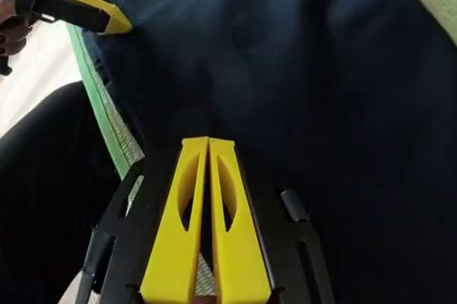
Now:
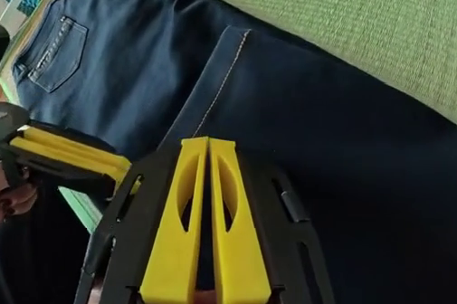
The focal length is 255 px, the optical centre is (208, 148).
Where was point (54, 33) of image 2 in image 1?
out of view
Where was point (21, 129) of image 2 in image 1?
moved
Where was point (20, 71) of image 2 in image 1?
out of view
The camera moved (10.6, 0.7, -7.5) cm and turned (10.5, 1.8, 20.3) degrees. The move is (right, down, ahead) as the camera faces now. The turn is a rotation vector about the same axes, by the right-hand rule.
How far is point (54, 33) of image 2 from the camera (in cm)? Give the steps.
In image 1: out of view, so can't triangulate
Depth ≈ 42.0 cm
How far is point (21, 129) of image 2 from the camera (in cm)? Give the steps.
In image 1: it moved, so can't triangulate
Depth ≈ 16.9 cm
